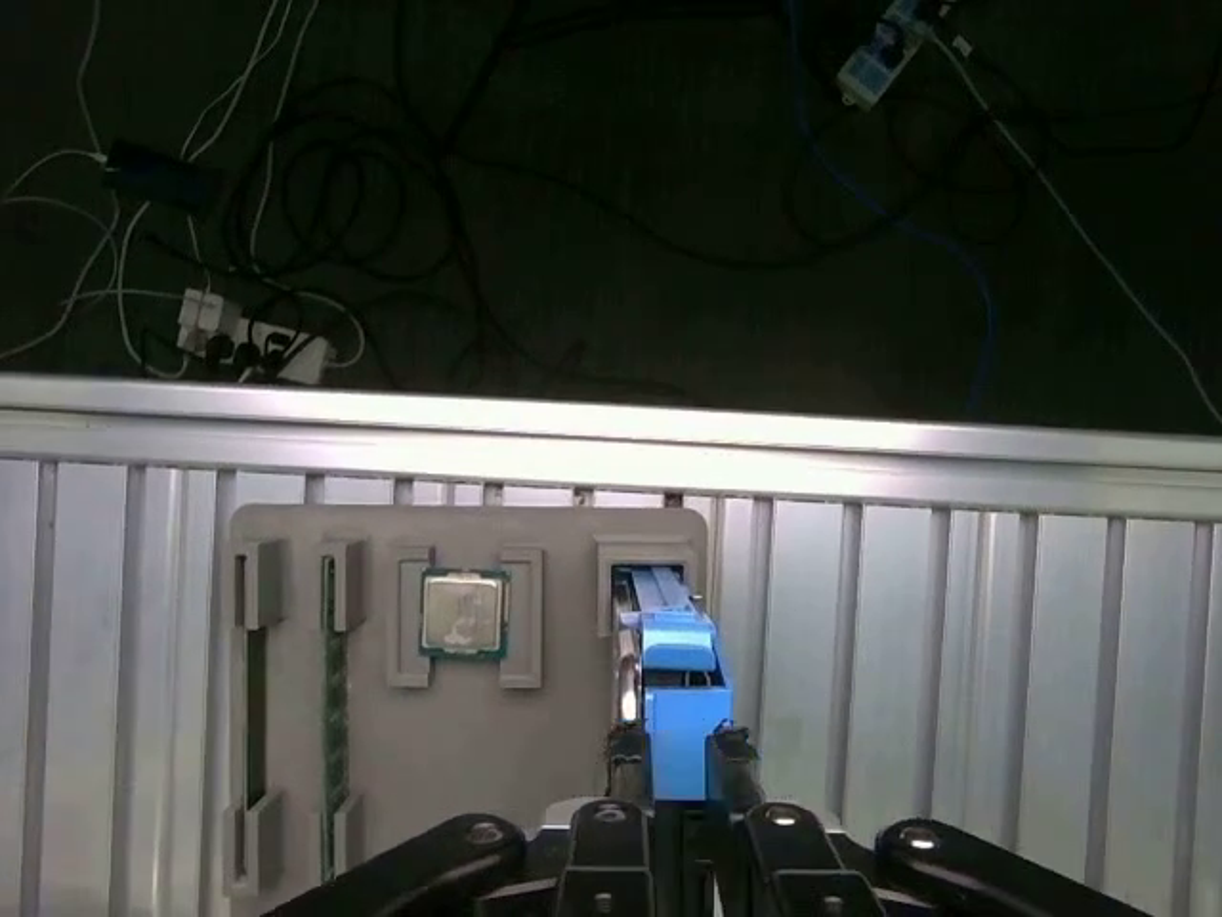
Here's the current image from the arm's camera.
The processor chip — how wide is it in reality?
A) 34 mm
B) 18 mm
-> A)
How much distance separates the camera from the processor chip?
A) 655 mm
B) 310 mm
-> B)
